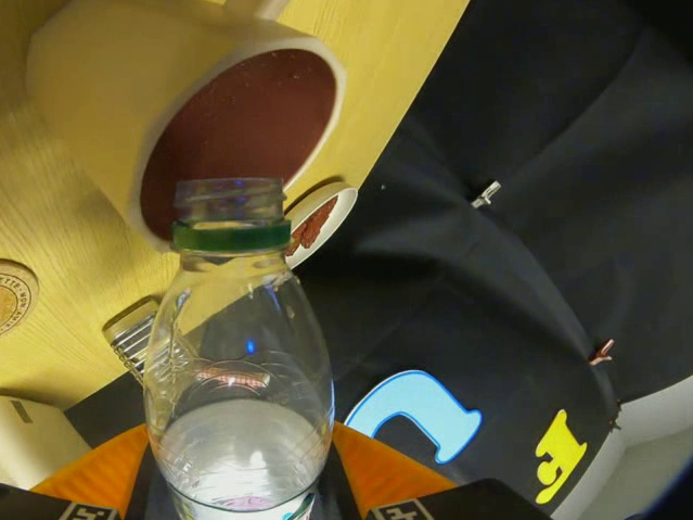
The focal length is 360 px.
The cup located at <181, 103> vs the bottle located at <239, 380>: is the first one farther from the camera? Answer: no
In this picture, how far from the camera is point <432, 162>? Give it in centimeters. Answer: 103.2 cm
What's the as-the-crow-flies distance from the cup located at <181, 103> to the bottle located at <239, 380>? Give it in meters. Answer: 0.075 m
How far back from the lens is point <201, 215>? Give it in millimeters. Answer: 79 mm
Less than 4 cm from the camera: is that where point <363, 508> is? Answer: no
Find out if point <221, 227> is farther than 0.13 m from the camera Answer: no
